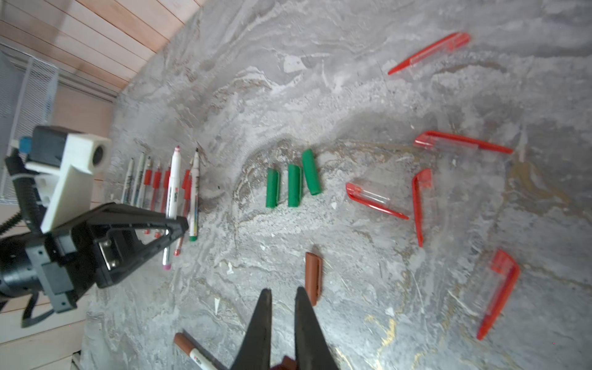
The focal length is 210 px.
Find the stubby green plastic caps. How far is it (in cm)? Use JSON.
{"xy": [290, 183], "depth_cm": 21.7}
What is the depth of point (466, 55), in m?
0.15
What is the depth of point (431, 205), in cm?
15.1
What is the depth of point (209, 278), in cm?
28.9
